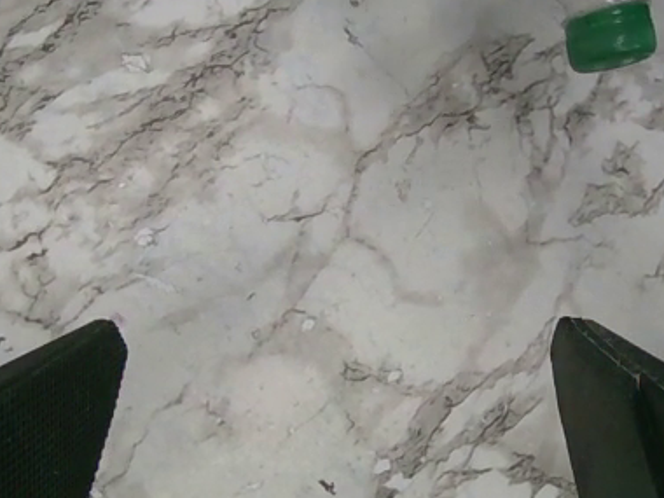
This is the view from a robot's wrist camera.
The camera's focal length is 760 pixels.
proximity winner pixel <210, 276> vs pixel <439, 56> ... pixel <210, 276>
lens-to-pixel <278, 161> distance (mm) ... 318
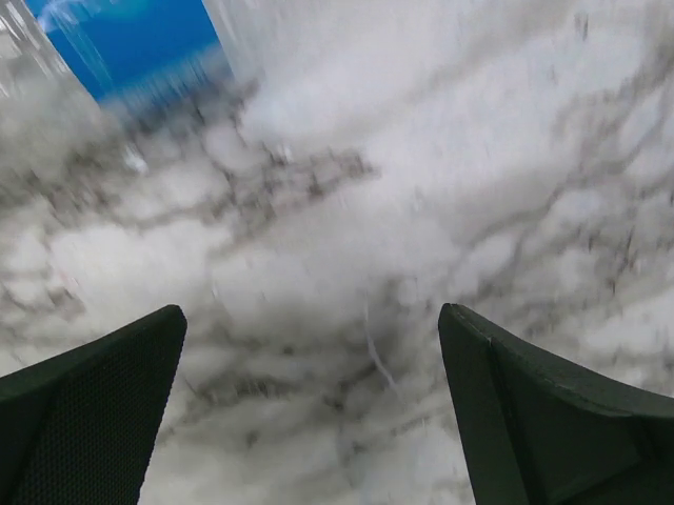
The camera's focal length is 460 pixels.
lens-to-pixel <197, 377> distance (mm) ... 170
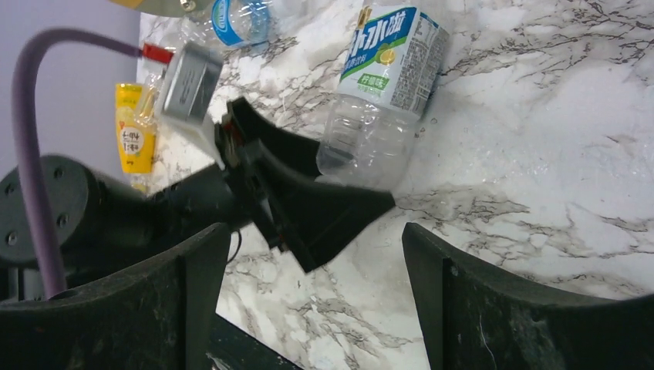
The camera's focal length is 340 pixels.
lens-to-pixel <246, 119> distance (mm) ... 286
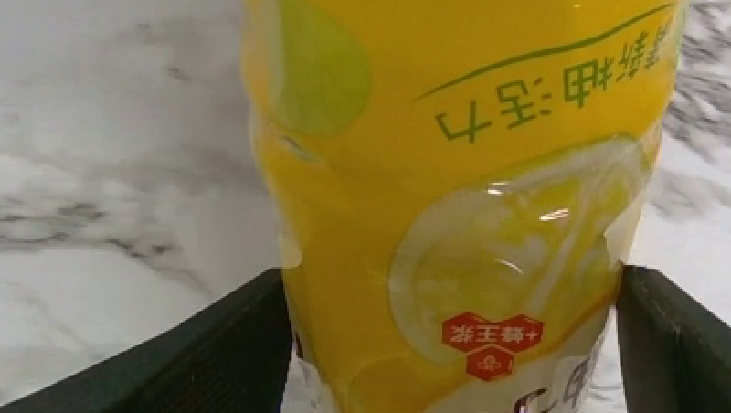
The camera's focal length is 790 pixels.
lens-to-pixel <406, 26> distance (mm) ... 94
